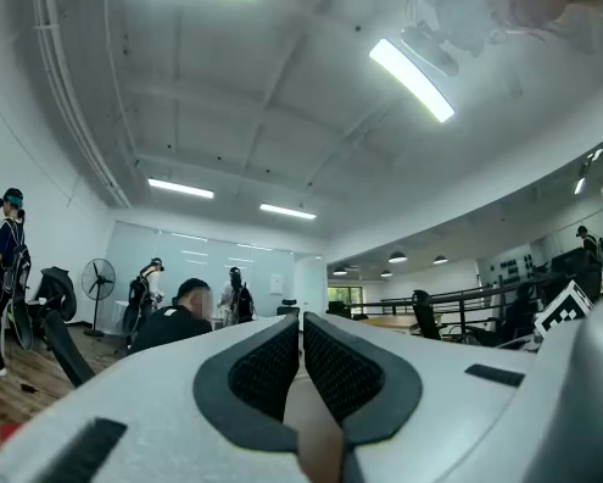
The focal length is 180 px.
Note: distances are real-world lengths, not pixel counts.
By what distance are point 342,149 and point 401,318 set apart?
3081 mm

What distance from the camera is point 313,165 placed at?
3668 mm

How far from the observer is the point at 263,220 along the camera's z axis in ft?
15.611

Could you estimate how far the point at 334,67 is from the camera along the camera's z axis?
1781 mm

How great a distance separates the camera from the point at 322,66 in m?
1.774

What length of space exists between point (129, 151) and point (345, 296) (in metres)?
7.576

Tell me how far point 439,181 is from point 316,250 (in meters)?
3.445

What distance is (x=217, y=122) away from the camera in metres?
2.567

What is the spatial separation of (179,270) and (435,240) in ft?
23.300

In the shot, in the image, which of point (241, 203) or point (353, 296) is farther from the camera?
point (353, 296)

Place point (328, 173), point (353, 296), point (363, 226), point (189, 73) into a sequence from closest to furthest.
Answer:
1. point (189, 73)
2. point (328, 173)
3. point (363, 226)
4. point (353, 296)

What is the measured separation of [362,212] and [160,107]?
180.81 inches

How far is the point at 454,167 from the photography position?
237.3cm

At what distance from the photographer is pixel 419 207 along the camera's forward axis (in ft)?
9.700

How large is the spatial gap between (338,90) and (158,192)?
4.425 meters

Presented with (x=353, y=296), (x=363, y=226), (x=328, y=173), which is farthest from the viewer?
(x=353, y=296)

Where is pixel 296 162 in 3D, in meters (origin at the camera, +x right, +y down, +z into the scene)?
(-0.094, -1.625, 3.597)

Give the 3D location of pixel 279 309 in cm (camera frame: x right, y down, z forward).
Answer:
(-46.1, 145.7, 385.6)

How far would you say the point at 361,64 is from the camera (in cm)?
169.0

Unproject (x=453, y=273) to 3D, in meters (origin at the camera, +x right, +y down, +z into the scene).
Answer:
(5.730, 1.322, 5.874)

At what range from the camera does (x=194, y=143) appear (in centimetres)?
293.2

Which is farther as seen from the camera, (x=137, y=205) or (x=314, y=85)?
(x=137, y=205)
